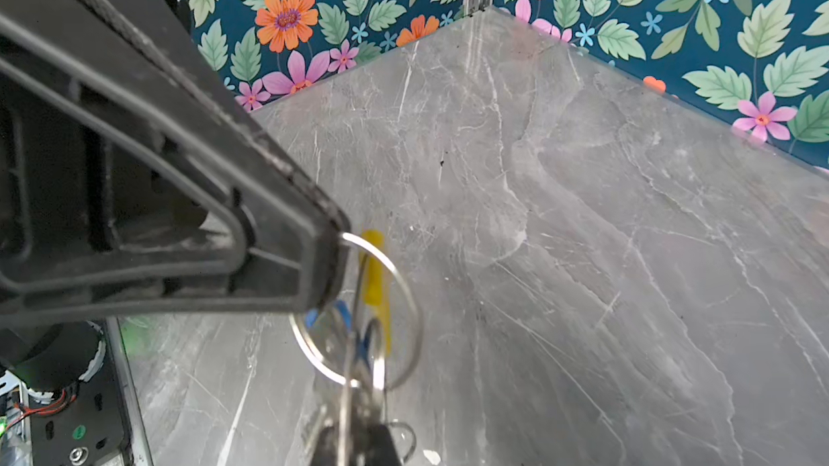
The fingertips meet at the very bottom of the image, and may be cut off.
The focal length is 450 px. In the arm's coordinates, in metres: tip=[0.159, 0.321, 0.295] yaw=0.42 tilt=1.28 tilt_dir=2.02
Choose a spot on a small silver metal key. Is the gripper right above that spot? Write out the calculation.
Small silver metal key: pixel (344, 423)
Going straight down, the gripper lands: below the image
Error right in the image ≈ 0.001 m
Error up in the image ≈ 0.000 m
Image right, in the arm's axes = (cos(yaw), sin(yaw)) = (cos(0.42), sin(0.42)) = (0.913, 0.408)
Image up, in the arm's axes = (-sin(yaw), cos(yaw)) = (-0.408, 0.913)
Move = error right * image right + error up * image up = 0.001 * (0.913, 0.408) + 0.000 * (-0.408, 0.913) = (0.001, 0.000) m
Target = tip + move = (0.159, 0.321) + (0.001, 0.000) = (0.160, 0.321) m
Distance to move = sqrt(0.001^2 + 0.000^2) = 0.001 m
Lined up (within 0.02 m)? 0.001 < 0.02, so yes
